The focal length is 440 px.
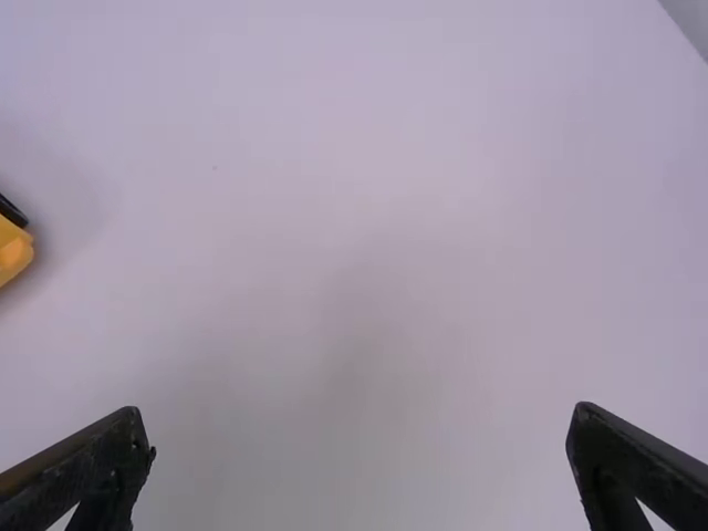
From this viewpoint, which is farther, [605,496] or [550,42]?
[550,42]

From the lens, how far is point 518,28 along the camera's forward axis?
250 millimetres

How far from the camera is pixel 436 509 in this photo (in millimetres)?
190

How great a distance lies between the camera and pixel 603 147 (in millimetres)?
256

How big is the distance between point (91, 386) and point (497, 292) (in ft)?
0.591

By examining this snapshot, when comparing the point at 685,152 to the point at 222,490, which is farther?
the point at 685,152

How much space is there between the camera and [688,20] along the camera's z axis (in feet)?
1.026

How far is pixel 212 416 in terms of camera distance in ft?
0.551

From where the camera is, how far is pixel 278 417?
17.5 centimetres

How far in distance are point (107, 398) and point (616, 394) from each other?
243mm

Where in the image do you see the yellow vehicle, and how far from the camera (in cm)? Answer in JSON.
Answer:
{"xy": [13, 252], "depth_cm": 13.8}

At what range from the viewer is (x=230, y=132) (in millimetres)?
187

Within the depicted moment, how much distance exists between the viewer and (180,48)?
18.6 centimetres

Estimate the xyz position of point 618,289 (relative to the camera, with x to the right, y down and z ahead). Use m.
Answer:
(0.148, 0.010, 0.242)

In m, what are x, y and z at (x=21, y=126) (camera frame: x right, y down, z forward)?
(-0.126, -0.054, 0.162)

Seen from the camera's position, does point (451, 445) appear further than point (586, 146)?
No

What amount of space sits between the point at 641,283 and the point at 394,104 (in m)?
0.175

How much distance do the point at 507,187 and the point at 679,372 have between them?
0.149 metres
